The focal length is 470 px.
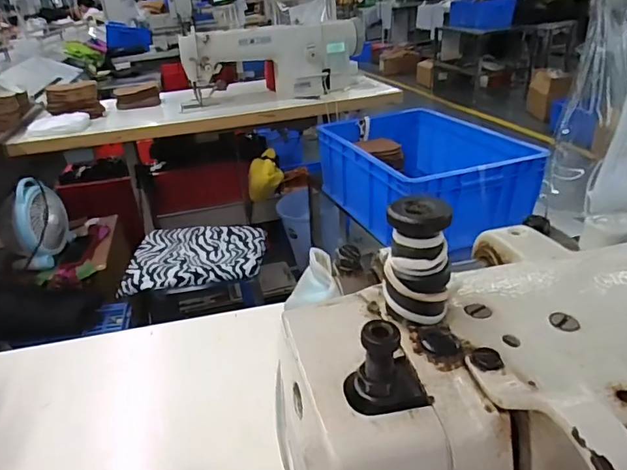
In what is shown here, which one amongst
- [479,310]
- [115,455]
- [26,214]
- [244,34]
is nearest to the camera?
[479,310]

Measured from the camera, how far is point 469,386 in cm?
12.5

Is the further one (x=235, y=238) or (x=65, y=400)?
(x=235, y=238)

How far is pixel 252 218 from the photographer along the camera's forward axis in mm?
2068

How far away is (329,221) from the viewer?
6.119 feet

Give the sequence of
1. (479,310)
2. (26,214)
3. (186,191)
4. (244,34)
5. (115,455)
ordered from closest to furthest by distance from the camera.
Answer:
(479,310)
(115,455)
(26,214)
(244,34)
(186,191)

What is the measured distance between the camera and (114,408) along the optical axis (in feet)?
1.433

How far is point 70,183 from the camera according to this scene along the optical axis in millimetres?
1954

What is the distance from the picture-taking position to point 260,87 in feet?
5.893

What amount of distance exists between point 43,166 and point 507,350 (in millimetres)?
2246

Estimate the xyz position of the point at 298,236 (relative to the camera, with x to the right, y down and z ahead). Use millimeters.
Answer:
(-67, 8, 1970)

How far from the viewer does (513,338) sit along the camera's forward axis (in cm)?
13.9

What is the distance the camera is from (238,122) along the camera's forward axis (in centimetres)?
155.1

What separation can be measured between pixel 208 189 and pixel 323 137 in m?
0.775

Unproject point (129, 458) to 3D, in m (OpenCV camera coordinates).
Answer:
(-0.162, 0.197, 0.398)

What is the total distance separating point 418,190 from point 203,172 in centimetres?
123.2

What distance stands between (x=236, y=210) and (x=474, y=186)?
118.1cm

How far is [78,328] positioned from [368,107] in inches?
48.32

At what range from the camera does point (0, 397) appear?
0.414 meters

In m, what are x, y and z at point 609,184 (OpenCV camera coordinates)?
(0.326, -0.056, 0.555)

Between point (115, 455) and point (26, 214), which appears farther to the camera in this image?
point (26, 214)

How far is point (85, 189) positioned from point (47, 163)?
0.247 m
